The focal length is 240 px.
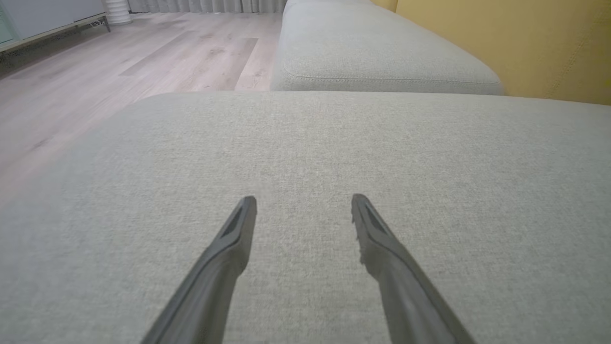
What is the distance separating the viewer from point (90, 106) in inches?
44.10

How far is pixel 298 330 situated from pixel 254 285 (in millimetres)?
36

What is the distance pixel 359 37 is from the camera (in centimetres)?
66.9

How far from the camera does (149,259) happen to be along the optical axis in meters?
0.154

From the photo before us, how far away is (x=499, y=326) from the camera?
0.417ft

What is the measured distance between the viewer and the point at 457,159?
230 millimetres

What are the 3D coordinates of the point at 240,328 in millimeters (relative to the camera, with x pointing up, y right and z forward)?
(-86, -36, 127)

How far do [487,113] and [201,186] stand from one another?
1.153 feet

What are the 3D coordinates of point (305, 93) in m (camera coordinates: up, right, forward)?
(0.120, 0.001, 0.373)

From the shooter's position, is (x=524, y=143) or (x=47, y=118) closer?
(x=524, y=143)

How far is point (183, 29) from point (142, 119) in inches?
105.79

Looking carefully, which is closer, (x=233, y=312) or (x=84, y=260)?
(x=233, y=312)

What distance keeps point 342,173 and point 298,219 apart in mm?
62

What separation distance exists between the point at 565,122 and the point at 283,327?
417 millimetres

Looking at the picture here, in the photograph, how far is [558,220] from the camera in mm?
177

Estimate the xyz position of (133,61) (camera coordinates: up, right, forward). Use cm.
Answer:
(75.3, -116.9, 161.5)

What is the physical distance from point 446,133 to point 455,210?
0.380 feet

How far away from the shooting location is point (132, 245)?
0.162 metres

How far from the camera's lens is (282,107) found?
322 millimetres

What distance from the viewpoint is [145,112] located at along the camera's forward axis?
0.323m

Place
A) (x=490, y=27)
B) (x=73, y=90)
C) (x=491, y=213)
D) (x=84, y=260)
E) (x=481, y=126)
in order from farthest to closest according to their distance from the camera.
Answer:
(x=73, y=90) → (x=490, y=27) → (x=481, y=126) → (x=491, y=213) → (x=84, y=260)

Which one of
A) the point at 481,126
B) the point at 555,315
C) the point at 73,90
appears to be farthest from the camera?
the point at 73,90

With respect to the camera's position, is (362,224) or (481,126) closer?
(362,224)
